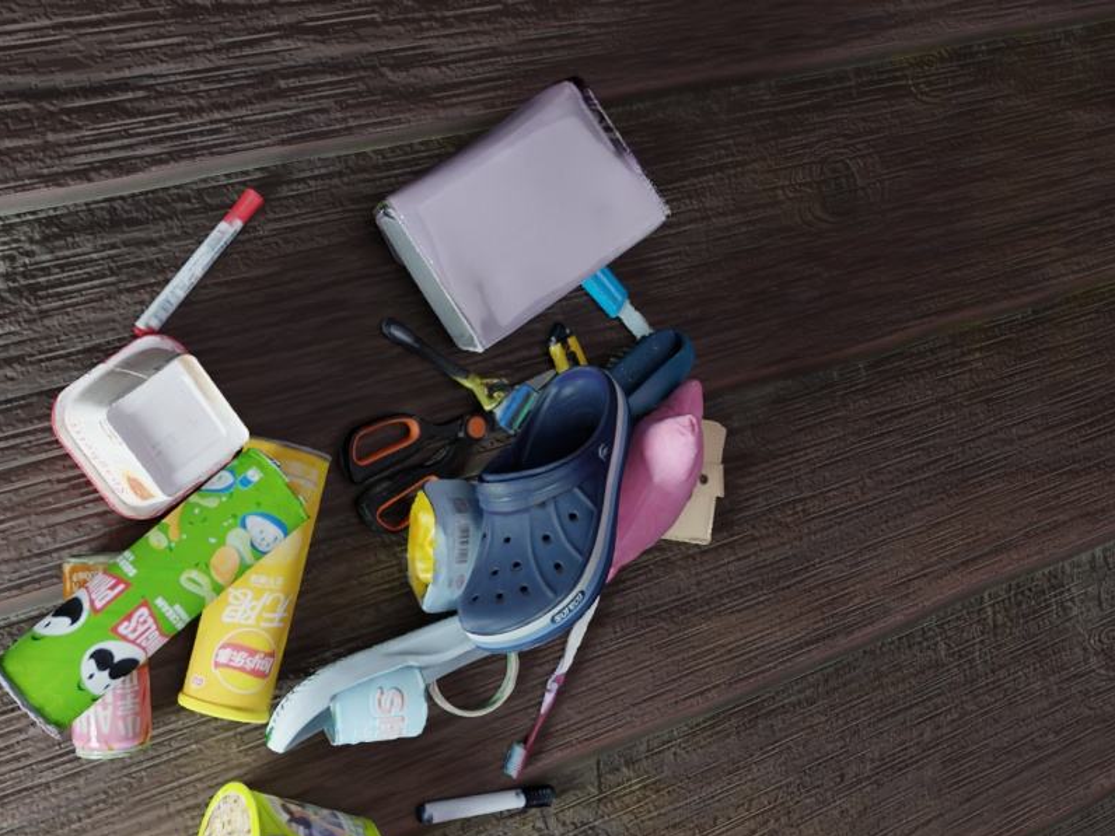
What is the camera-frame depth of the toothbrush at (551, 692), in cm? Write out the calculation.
Opposite edges: (597, 598), (508, 777)
Actual span parallel to the image plane ≈ 17.8 cm
Apparent span = √((597 - 508)² + (777 - 598)²) = 200 px
Focal length ≈ 1290 px
Depth = focal length · actual span / apparent span = 1290 · 17.8 / 200 = 114.8 cm
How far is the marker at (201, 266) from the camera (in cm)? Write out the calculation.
Opposite edges: (258, 192), (139, 335)
Actual span parallel to the image plane ≈ 14.4 cm
Apparent span = √((258 - 139)² + (335 - 192)²) = 186 px
Depth = focal length · actual span / apparent span = 1290 · 14.4 / 186 = 99.9 cm
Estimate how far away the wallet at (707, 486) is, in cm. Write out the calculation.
Opposite edges: (724, 427), (685, 543)
Actual span parallel to the image plane ≈ 11.4 cm
Apparent span = √((724 - 685)² + (543 - 427)²) = 122 px
Depth = focal length · actual span / apparent span = 1290 · 11.4 / 122 = 120.5 cm
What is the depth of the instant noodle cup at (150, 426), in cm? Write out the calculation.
Opposite edges: (84, 473), (210, 377)
Actual span parallel to the image plane ≈ 11.5 cm
Apparent span = √((210 - 84)² + (473 - 377)²) = 158 px
Depth = focal length · actual span / apparent span = 1290 · 11.5 / 158 = 93.9 cm
